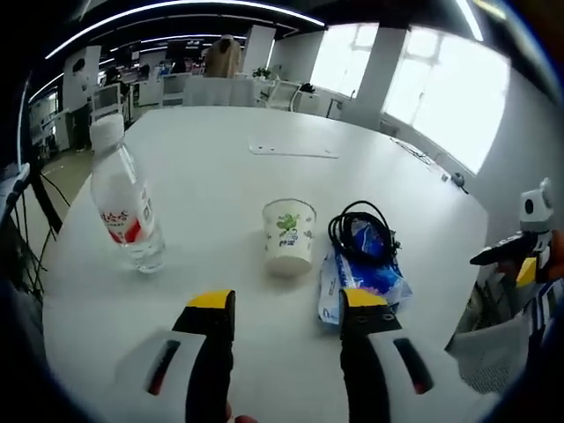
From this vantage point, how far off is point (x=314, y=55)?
~350.3 cm.

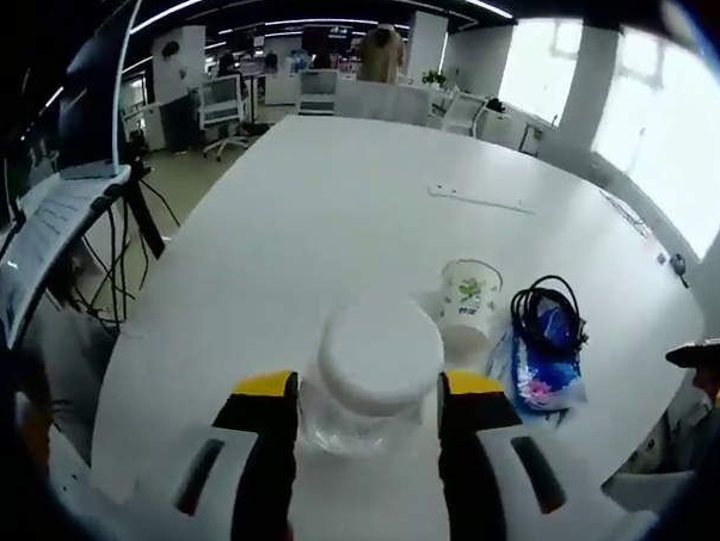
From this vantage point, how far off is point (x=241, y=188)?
~43.6 cm.

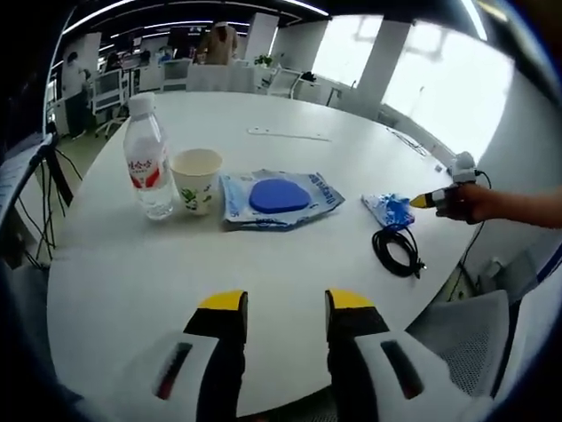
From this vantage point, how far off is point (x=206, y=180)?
~22.0 cm.

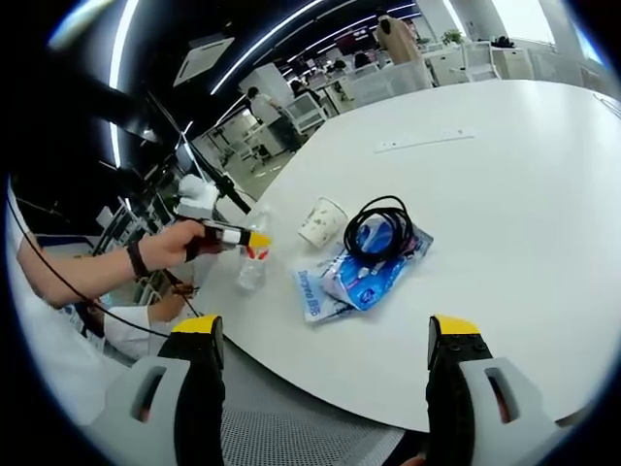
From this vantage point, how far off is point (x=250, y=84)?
~383.4 cm.

